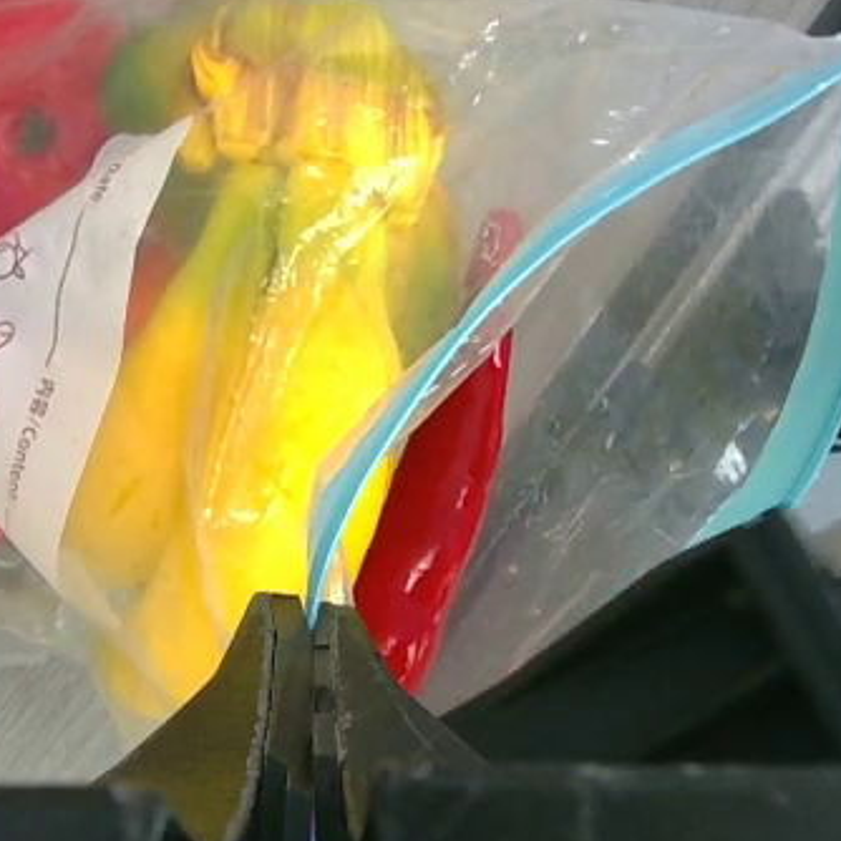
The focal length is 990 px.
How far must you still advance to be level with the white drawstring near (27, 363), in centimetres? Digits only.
not found
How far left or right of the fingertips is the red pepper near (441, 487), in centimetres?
right: 3.3
